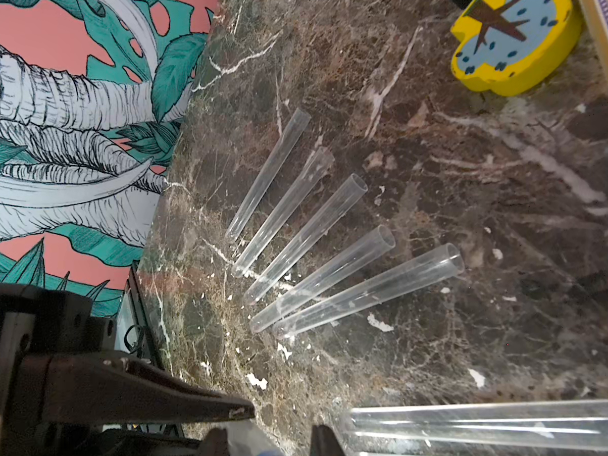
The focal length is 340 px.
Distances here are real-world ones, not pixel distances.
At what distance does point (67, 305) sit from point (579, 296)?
20.8cm

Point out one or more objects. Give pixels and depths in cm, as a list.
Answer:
- counter [516,261]: 16.6 cm

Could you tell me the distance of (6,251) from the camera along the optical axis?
562mm

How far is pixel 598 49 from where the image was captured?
14.8cm

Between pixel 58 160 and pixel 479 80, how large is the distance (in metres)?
0.65

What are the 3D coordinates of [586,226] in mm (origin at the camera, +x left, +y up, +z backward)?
(-111, 0, -151)

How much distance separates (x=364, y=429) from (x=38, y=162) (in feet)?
2.15

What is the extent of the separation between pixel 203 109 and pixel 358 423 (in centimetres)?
48.7

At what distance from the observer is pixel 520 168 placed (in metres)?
0.17

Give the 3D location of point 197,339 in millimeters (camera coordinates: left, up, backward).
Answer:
(130, -126, -390)

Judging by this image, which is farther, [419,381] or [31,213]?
[31,213]

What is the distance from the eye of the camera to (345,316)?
231mm

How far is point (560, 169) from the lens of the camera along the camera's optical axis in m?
0.16

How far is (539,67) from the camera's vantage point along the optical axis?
17.1 cm

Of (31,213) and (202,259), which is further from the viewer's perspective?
(31,213)

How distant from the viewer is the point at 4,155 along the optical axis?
0.52 metres

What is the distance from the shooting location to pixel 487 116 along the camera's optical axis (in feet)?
0.63
